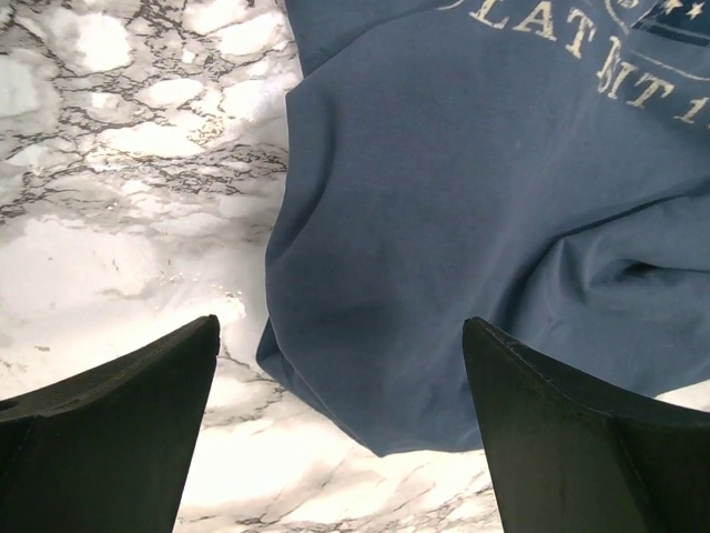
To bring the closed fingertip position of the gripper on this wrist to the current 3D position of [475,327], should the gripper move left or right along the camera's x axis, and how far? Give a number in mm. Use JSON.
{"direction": "right", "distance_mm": 43}

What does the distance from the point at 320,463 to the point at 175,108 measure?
7.96 inches

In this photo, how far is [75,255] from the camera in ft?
0.64

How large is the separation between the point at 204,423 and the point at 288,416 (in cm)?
4.5

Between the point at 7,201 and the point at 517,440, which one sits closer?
the point at 517,440

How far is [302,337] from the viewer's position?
195mm

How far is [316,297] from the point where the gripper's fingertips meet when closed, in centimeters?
4.6

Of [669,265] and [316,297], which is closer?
[316,297]

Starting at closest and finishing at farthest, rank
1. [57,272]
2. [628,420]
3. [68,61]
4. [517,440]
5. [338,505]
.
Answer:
[628,420] < [517,440] < [68,61] < [57,272] < [338,505]

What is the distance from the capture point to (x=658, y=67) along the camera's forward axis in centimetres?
20.9

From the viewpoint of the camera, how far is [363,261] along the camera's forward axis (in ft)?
0.62

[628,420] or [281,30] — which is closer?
[628,420]

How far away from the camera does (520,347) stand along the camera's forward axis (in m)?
0.11

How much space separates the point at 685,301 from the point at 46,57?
0.33 meters

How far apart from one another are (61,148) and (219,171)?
6.5cm

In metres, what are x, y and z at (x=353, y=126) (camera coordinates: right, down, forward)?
(-0.002, -0.061, 0.181)

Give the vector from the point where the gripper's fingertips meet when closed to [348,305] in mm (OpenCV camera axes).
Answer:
(2, -4, 45)

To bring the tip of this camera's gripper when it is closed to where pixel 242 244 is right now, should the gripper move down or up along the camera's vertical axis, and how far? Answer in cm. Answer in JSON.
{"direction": "up", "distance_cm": 3.2}

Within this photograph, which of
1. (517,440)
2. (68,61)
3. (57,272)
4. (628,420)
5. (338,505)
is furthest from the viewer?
(338,505)

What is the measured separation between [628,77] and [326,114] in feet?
0.50

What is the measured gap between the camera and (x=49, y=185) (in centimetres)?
18.5

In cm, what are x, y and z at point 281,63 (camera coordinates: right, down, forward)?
(-3.3, -9.0, 18.8)

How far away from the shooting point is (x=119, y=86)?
179mm

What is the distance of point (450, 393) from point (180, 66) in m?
0.19

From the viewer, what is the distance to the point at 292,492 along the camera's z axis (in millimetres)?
255

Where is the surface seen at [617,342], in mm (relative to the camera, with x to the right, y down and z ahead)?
(150, 41, 250)

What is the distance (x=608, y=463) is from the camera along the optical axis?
0.208ft
